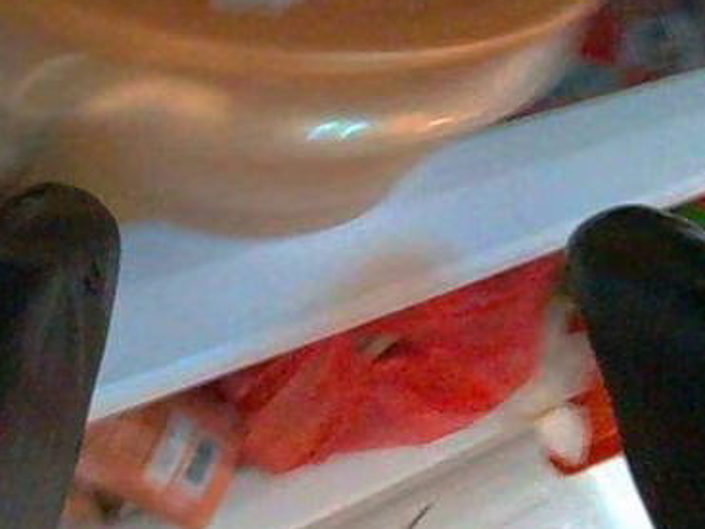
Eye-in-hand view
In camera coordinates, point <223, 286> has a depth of 16.2 cm.
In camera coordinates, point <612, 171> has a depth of 20.7 cm.
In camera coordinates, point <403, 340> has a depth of 33.2 cm.
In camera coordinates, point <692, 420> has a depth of 7.8 cm.
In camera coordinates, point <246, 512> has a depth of 35.8 cm.
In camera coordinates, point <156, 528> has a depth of 34.3 cm.
